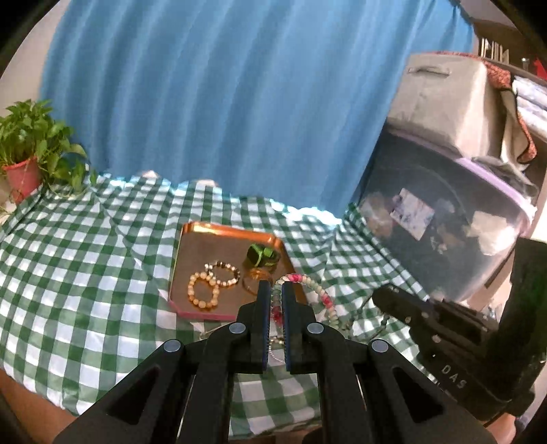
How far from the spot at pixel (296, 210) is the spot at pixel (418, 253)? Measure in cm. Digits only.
45.0
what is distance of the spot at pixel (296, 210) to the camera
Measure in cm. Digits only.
76.2
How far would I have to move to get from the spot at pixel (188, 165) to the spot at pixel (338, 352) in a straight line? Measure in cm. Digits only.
66.2
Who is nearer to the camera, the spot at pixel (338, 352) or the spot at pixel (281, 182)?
spot at pixel (338, 352)
